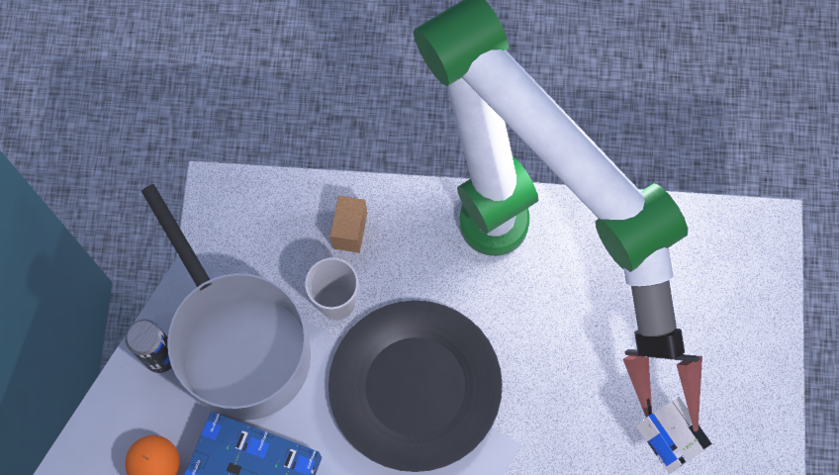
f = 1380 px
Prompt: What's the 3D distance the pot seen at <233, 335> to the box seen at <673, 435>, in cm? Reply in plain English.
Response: Going straight from the pot seen at <233, 335> to the box seen at <673, 435> covers 68 centimetres.

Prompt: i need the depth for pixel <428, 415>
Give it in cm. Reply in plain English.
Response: The camera's distance to pixel <428, 415> comes out to 206 centimetres.

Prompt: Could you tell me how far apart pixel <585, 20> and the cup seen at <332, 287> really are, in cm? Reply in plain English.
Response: A straight line from pixel <585, 20> to the cup seen at <332, 287> would be 132 centimetres long.

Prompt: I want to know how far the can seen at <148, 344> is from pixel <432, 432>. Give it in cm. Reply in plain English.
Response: The distance from the can seen at <148, 344> to pixel <432, 432> is 44 centimetres.

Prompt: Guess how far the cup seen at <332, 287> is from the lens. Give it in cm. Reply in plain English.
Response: The scene depth at the cup seen at <332, 287> is 212 centimetres.

